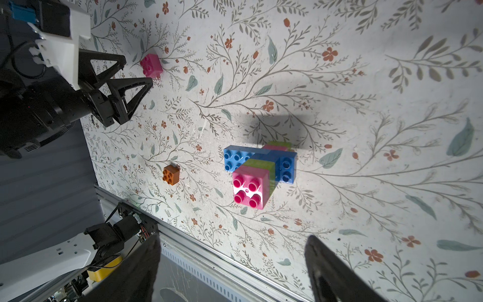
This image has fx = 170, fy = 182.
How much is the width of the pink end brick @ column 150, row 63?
~3.4 centimetres
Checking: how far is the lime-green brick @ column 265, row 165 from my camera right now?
~17.9 centimetres
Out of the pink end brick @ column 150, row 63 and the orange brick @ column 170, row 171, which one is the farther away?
the orange brick
